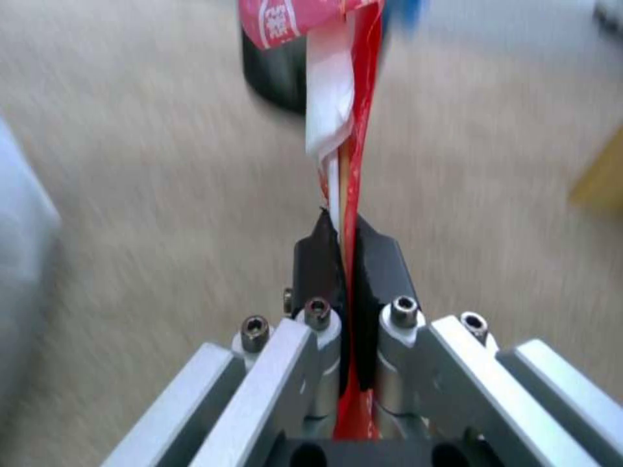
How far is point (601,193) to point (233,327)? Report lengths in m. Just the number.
0.754
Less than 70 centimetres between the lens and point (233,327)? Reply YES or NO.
YES
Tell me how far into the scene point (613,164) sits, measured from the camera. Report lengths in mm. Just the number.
595
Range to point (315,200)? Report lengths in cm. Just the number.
53.2
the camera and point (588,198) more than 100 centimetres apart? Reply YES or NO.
NO
